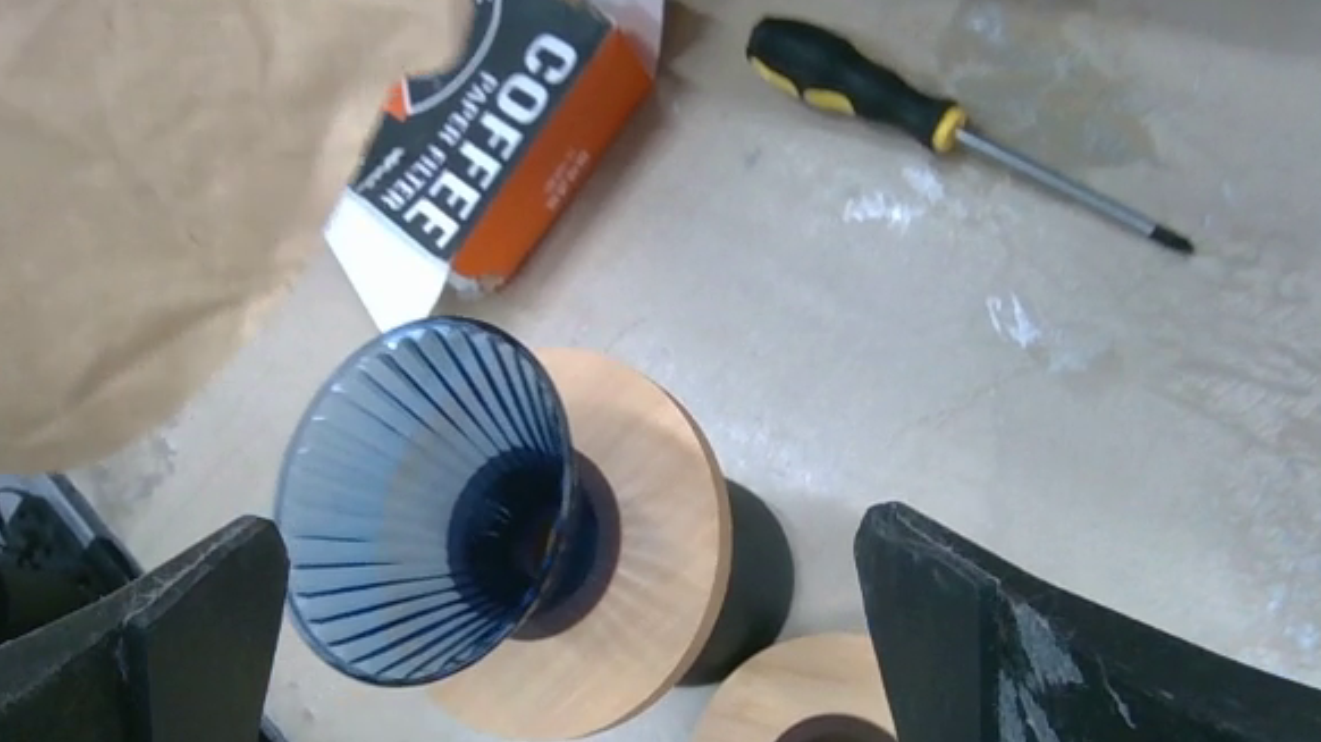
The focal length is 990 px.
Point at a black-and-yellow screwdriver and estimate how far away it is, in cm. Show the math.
Location: (804, 57)
Endpoints: (751, 33), (1192, 254)
Span in the image = sqrt((1192 - 751)^2 + (254 - 33)^2) = 493 px
Physical span: about 19.8 cm
Distance from the camera = focal length * physical span / span in the image = 990 * 19.8 / 493 = 39.8 cm
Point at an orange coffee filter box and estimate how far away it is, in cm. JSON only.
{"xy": [495, 132], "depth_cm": 45.9}
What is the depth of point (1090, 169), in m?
0.381
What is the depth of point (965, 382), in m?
0.389
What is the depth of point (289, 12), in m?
0.141
